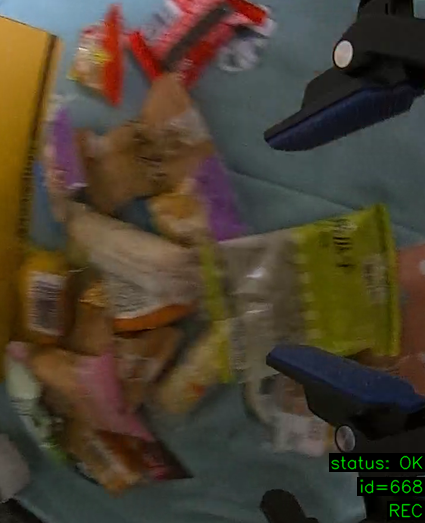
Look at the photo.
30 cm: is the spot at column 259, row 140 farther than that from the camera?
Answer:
No.
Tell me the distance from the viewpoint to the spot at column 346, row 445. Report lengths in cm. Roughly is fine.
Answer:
Approx. 8 cm.
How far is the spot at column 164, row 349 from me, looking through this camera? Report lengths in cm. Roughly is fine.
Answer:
Approx. 22 cm.
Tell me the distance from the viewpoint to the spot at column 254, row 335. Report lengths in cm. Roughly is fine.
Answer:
Approx. 19 cm.
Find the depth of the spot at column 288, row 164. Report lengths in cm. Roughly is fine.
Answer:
Approx. 19 cm.
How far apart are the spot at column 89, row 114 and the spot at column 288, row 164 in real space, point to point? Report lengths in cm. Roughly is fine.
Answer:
Approx. 15 cm.
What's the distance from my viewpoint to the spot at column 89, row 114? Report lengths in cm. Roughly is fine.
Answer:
Approx. 24 cm.
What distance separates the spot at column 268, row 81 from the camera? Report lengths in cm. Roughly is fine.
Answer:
Approx. 19 cm.
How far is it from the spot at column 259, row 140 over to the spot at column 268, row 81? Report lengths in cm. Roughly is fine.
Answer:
Approx. 4 cm.
